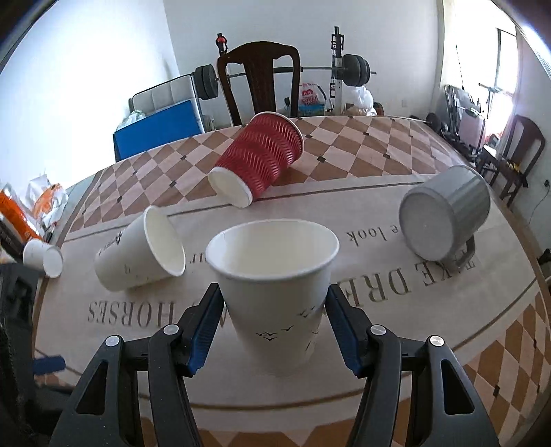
Comparing the grey mug at (444, 217) and the spot at (261, 194), the smaller distance from the camera belongs to the grey mug at (444, 217).
The red ribbed cup at (258, 158) sits 23.0 centimetres from the camera.
The straight-line distance between the red ribbed cup at (258, 158) and the grey mug at (444, 217) is 20.2 centimetres.
From the look of it, the dark chair at (262, 79) is 88.3 centimetres from the camera.
The distance between the camera and the spot at (243, 409) comes out to 12.4 centimetres.
